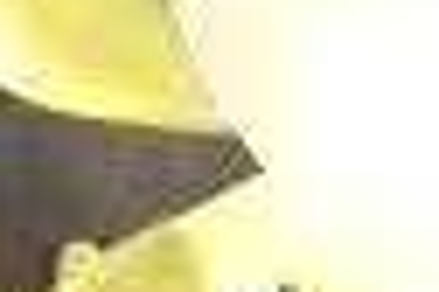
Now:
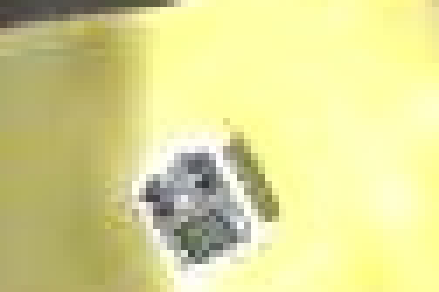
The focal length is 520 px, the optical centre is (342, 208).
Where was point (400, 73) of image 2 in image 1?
hidden
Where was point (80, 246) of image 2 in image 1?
out of view
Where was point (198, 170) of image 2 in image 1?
out of view
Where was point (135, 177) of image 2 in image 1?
out of view
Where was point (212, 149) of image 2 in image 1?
out of view
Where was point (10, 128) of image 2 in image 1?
out of view
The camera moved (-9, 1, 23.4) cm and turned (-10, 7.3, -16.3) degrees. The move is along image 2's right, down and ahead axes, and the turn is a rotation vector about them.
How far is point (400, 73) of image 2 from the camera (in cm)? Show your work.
In image 1: hidden, so can't triangulate
Depth by eye ≈ 49.0 cm
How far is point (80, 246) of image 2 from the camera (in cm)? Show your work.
In image 1: out of view, so can't triangulate
Depth by eye ≈ 59.0 cm
